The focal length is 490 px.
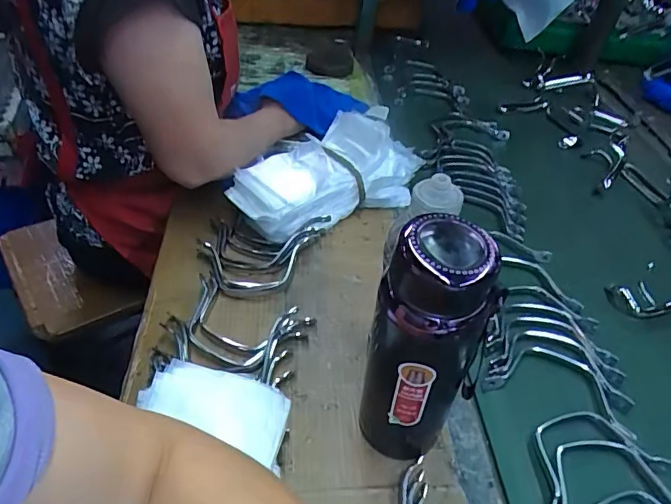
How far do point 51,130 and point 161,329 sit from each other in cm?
31.7

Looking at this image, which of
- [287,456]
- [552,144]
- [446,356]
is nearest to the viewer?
[446,356]

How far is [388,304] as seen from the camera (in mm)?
359

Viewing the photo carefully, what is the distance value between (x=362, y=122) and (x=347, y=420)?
0.417 metres

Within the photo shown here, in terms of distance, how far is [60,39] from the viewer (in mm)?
520

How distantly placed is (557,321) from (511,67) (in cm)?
77.6

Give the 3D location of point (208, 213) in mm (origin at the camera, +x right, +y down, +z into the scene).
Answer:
(-174, -53, 668)

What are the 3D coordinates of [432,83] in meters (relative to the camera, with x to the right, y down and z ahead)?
(0.201, -0.348, 1.015)

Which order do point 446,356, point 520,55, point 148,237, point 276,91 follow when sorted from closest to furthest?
point 446,356 → point 148,237 → point 276,91 → point 520,55

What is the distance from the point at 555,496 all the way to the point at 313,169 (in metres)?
0.450

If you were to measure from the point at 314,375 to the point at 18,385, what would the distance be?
1.035ft

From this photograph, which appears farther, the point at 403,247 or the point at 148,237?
the point at 148,237

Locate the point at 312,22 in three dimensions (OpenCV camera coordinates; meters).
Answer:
(-0.061, -0.606, 1.291)

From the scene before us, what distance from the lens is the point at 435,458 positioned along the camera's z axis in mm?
452

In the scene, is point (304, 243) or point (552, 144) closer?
point (304, 243)

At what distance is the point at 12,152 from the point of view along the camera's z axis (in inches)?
46.27

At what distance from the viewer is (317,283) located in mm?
610

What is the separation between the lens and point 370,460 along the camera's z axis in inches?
17.94

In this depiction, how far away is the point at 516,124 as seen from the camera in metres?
0.938

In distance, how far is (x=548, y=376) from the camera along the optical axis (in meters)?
0.526

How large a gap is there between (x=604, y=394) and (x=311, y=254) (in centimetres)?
36.4

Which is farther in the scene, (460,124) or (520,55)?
(520,55)

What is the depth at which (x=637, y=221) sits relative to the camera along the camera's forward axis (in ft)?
2.558
